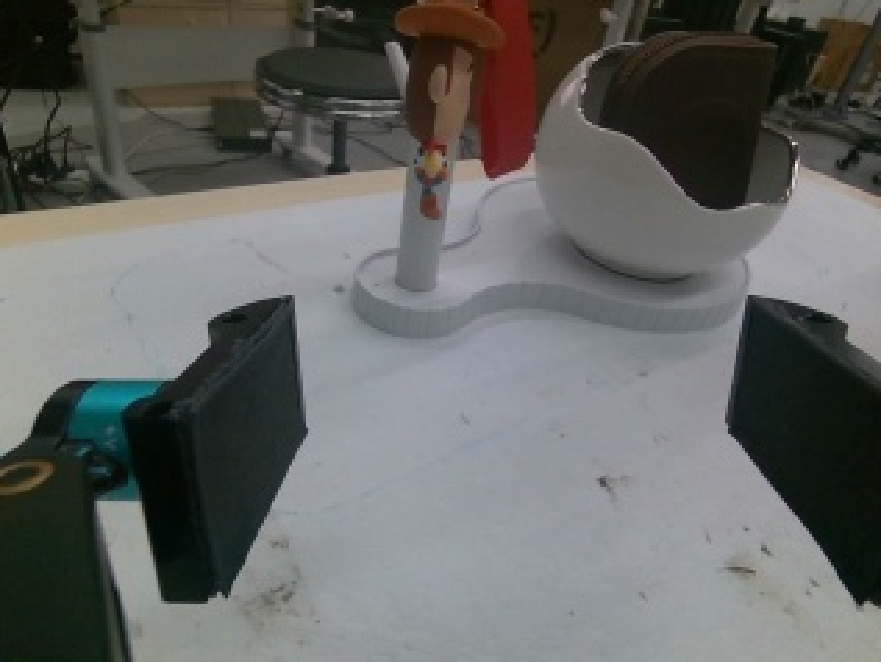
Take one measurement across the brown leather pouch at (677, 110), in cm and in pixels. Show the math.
Real size ≈ 8.1 cm
Opposite edges: (608, 95), (760, 128)
Size in pixels = √((760 − 608)² + (128 − 95)²) = 156 px
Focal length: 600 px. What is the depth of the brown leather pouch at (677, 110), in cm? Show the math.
Distance = focal length × real size ÷ size in pixels = 600 × 8.1 ÷ 156 = 31.2 cm
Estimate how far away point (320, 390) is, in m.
0.23
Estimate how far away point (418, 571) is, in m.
0.18
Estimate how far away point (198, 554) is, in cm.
7.0
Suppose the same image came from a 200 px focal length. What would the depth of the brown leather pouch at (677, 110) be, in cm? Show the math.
Distance = focal length × real size ÷ size in pixels = 200 × 8.1 ÷ 156 = 10.4 cm
